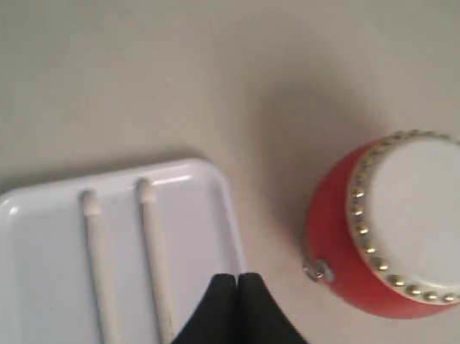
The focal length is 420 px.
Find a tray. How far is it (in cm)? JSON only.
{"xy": [20, 324], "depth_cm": 31.5}
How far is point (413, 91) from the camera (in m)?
0.433
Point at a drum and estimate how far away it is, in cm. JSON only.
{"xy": [337, 240], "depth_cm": 29.3}
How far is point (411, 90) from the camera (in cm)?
43.4
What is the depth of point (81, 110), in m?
0.369
